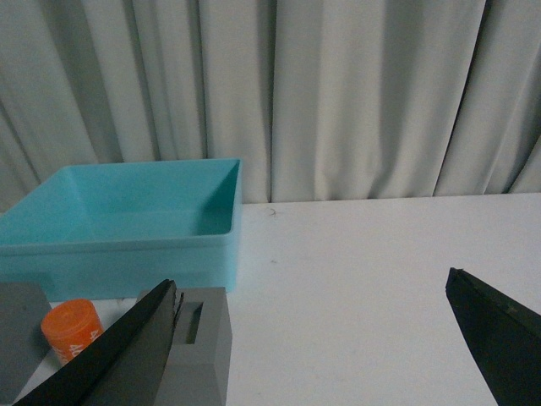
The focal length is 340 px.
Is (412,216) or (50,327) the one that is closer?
(50,327)

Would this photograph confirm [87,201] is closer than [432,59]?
No

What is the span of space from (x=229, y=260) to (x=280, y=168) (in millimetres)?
245

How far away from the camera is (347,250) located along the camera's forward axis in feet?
1.723

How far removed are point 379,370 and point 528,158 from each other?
0.527m

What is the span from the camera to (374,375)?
0.347 m

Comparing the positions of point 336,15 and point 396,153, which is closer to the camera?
point 336,15

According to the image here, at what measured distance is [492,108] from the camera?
21.66 inches

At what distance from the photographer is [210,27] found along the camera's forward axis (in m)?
0.472

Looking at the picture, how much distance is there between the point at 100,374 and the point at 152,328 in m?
0.019

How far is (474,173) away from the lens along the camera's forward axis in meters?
0.630

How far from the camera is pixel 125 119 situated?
1.792 ft

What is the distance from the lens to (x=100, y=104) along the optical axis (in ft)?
1.824

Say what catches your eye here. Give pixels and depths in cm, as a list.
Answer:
- rectangular-recess cube (204, 342): 29.2 cm
- cylinder (72, 328): 30.9 cm

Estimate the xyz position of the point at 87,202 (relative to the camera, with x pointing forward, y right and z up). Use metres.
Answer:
(0.611, -0.335, 0.008)

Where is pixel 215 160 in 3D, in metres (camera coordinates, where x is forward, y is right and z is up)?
(0.584, -0.097, 0.081)

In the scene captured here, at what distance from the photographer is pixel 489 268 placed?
482 mm

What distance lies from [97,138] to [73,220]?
15.0cm
